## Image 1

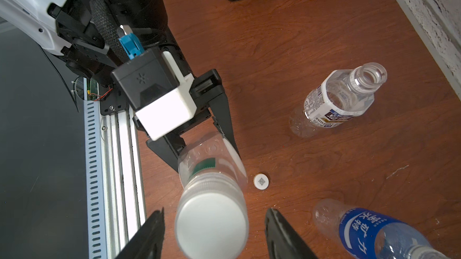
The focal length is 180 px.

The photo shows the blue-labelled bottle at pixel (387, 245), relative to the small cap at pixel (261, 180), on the right.
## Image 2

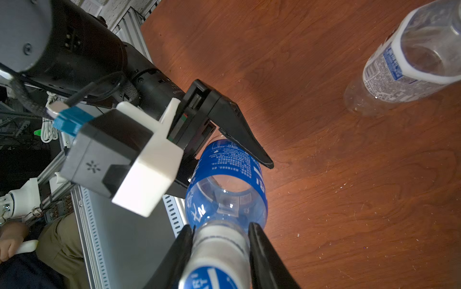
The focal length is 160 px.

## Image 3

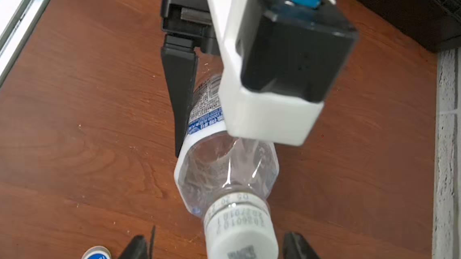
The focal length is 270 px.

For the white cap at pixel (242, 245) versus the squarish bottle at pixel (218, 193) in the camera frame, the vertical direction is down.
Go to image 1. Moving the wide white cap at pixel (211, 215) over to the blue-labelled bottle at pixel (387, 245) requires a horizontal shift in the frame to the right.
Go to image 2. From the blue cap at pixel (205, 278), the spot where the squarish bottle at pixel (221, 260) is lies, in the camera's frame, 6 mm right, 3 mm up and 5 mm forward.
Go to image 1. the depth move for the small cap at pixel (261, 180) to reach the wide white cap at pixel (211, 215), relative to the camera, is closer
